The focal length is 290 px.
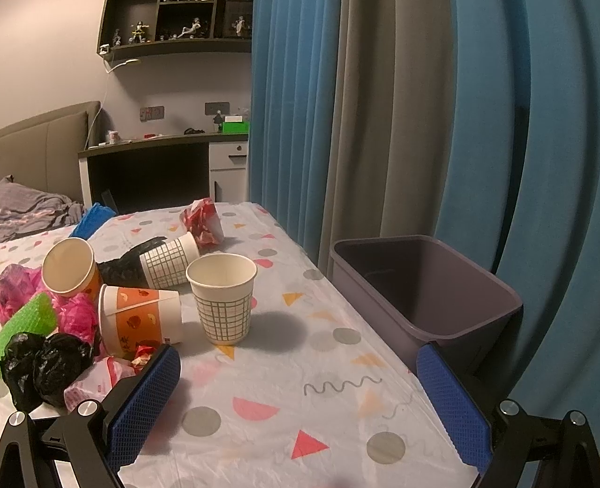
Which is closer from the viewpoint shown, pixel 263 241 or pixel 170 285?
pixel 170 285

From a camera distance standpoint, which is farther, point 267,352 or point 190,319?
point 190,319

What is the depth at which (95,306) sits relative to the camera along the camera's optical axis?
0.24m

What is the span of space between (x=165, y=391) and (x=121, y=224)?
0.61 m

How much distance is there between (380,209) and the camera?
1.914 ft

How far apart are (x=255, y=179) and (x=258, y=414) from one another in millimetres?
1250

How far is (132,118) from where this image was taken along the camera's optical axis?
5.137 ft

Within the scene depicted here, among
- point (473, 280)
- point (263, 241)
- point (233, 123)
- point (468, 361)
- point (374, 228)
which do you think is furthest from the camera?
point (233, 123)

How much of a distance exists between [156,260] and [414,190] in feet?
1.44

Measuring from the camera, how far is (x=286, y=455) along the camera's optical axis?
0.17 m

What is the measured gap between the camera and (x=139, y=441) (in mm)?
63

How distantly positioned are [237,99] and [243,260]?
6.124ft

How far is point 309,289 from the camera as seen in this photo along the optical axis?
0.38 metres

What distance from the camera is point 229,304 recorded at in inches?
9.71

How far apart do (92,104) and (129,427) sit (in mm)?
2021

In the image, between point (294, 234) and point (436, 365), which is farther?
point (294, 234)

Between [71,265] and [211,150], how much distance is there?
4.063 feet

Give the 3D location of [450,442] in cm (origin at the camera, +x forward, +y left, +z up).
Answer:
(16.8, -12.3, -15.5)

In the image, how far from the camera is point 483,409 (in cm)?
5.8

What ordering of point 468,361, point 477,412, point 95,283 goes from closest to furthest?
point 477,412 → point 95,283 → point 468,361

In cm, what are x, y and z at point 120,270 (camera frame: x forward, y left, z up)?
(32.0, 23.0, -3.0)

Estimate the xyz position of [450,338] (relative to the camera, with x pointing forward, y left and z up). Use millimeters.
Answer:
(237, -143, -86)

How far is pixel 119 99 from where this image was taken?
4.814 feet
